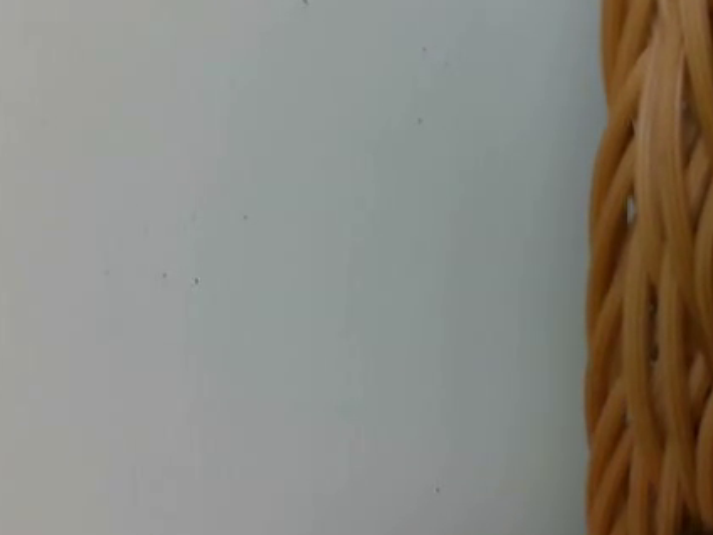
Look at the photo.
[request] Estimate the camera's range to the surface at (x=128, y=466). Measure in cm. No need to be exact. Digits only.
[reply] 22
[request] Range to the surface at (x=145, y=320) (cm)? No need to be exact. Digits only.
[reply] 22
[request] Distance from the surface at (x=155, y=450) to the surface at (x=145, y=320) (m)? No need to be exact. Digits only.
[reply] 0.03
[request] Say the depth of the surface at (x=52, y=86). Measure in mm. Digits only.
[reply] 203
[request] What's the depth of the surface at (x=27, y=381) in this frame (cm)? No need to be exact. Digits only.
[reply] 21
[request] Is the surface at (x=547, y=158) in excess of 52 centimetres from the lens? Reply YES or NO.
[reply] NO
